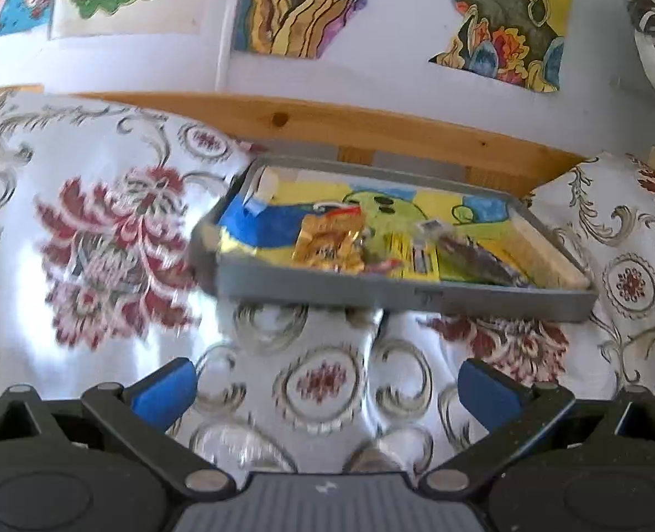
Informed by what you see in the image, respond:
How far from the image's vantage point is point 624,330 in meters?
0.34

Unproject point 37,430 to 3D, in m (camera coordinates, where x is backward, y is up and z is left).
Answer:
(-0.062, -0.033, 0.058)

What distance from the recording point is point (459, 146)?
539 millimetres

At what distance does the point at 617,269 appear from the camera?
382mm

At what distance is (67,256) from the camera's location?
26.9 centimetres

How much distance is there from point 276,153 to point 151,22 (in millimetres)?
290

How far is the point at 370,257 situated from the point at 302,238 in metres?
0.06

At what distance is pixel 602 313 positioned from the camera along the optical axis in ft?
1.11

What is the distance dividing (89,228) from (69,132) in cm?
11.9

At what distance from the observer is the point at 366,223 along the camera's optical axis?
456 mm

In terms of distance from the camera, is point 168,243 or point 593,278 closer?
point 168,243

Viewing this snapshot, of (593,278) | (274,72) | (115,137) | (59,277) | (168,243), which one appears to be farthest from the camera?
(274,72)

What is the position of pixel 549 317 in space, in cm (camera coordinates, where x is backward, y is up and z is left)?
(-33.8, -4.8, -20.5)

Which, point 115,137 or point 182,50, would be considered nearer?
point 115,137

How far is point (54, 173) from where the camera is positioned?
299mm

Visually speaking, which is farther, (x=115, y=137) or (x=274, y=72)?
(x=274, y=72)

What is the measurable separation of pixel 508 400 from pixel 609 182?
0.49m

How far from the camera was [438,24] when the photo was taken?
52.8 centimetres

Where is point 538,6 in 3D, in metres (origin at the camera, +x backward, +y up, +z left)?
(-0.511, 0.427, -0.349)

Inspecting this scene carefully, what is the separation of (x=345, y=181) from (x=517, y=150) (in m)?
0.26

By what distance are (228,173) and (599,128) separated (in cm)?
65.1

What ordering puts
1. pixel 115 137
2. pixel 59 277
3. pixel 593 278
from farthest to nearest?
pixel 593 278 > pixel 115 137 > pixel 59 277

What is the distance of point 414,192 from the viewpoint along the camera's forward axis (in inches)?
21.09
